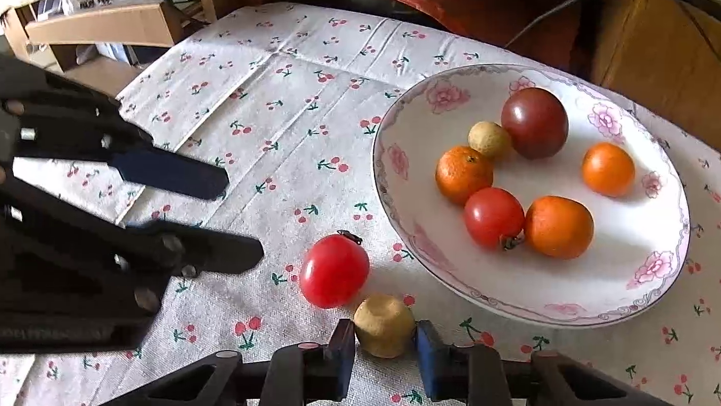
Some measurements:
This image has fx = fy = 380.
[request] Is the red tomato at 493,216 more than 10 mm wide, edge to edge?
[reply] yep
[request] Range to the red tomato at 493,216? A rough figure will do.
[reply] 171 mm
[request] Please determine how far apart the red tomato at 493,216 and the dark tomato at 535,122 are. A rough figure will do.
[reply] 69 mm
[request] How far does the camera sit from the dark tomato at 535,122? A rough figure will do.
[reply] 195 mm
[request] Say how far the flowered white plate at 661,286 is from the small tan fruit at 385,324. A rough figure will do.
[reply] 129 mm
